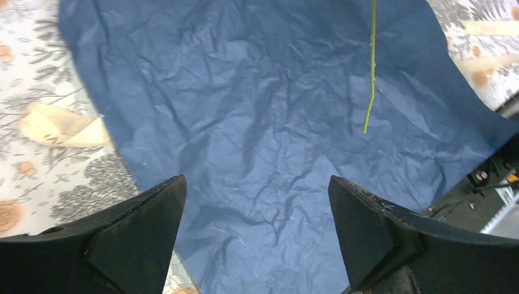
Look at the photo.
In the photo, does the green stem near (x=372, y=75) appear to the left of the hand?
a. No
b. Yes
a
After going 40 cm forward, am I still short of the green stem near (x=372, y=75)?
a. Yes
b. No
b
